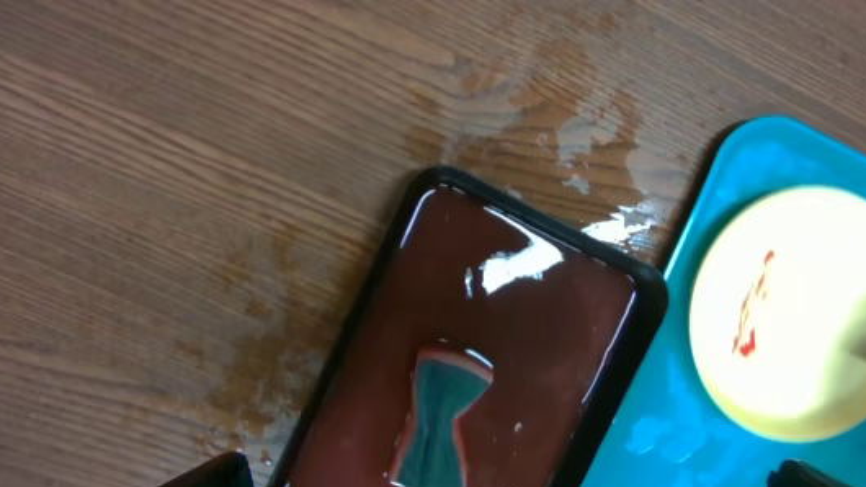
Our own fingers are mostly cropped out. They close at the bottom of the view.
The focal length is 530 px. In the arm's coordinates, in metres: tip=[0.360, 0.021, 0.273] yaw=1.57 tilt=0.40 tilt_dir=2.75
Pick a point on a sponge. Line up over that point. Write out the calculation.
Sponge: at (437, 415)
Spot straight below the gripper: (447, 310)
Offset right in the image ≈ -0.008 m
Offset up in the image ≈ -0.074 m
Image right, in the arm's axes = (cos(yaw), sin(yaw)) = (cos(1.57), sin(1.57)) = (0.001, 1.000)
Image up, in the arm's axes = (-sin(yaw), cos(yaw)) = (-1.000, 0.001)
Move = offset right × image right + offset up × image up = -0.008 × (0.001, 1.000) + (-0.074) × (-1.000, 0.001) = (0.074, -0.008) m
Goal = tip + move = (0.360, 0.021) + (0.074, -0.008) = (0.434, 0.013) m
Length of the move = √(0.074² + (-0.008)²) = 0.074 m
Lined up to begin with (within 0.02 m)? 0.074 ≥ 0.02, so no
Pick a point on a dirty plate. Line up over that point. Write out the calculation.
Dirty plate: at (804, 311)
Spot straight below the gripper: (447, 310)
Offset right in the image ≈ 0.272 m
Offset up in the image ≈ -0.004 m
Image right, in the arm's axes = (cos(yaw), sin(yaw)) = (cos(1.57), sin(1.57)) = (0.001, 1.000)
Image up, in the arm's axes = (-sin(yaw), cos(yaw)) = (-1.000, 0.001)
Move = offset right × image right + offset up × image up = 0.272 × (0.001, 1.000) + (-0.004) × (-1.000, 0.001) = (0.004, 0.272) m
Goal = tip + move = (0.360, 0.021) + (0.004, 0.272) = (0.364, 0.293) m
Length of the move = √(0.004² + 0.272²) = 0.272 m
Lined up to begin with (within 0.02 m)? 0.272 ≥ 0.02, so no
